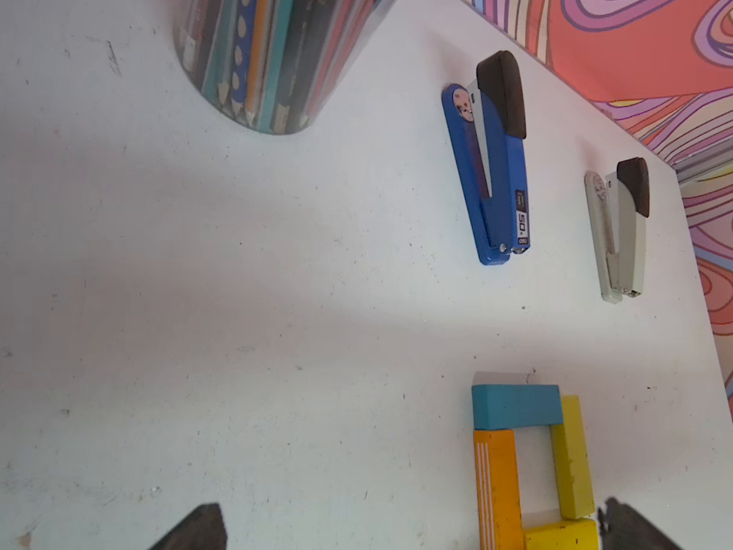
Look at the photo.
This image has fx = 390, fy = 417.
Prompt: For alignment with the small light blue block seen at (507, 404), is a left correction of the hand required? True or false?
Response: false

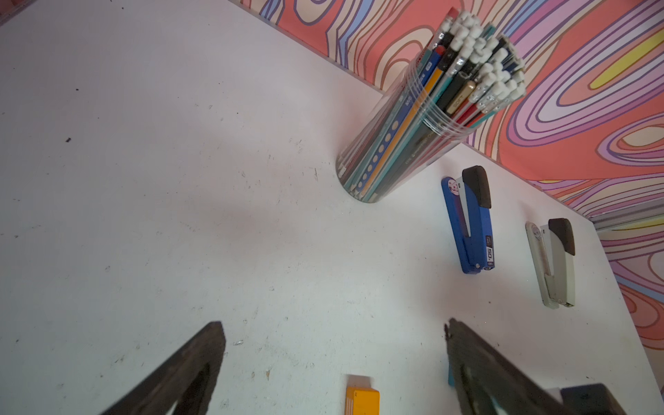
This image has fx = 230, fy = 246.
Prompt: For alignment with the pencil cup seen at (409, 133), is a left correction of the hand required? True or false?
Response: false

